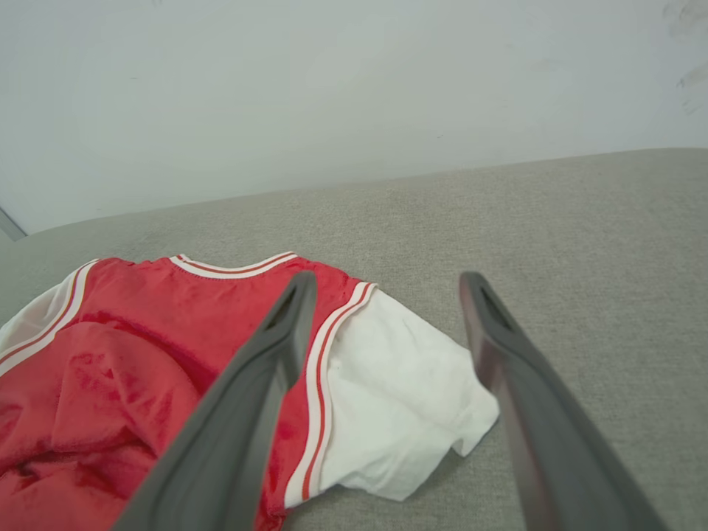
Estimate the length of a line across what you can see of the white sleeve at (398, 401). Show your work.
Real size ≈ 10.6 cm
Opposite edges: (340, 484), (445, 336)
Size in the image = √((445 - 340)² + (484 - 336)²) = 181 px
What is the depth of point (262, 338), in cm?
8.1
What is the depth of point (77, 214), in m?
0.80
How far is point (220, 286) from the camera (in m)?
0.33
